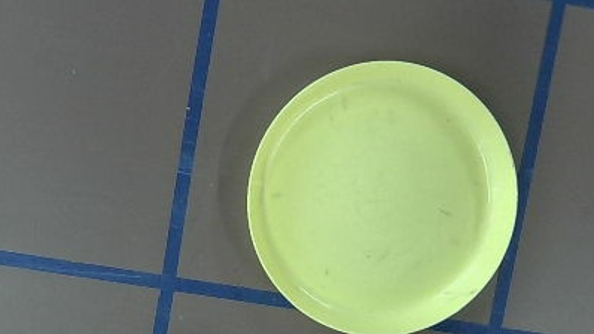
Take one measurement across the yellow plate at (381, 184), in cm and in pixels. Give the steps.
True size ≈ 18.3 cm
Edges: (249, 199), (515, 199)
Size in the image = 515 - 249 = 266 px
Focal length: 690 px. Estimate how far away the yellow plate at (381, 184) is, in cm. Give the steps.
Depth = focal length · true size / size in the image = 690 · 18.3 / 266 = 47.5 cm
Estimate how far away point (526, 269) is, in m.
0.491
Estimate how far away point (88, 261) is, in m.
0.473
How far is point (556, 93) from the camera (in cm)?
47.8
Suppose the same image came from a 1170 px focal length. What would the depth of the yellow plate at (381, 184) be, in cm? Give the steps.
Depth = focal length · true size / size in the image = 1170 · 18.3 / 266 = 80.5 cm
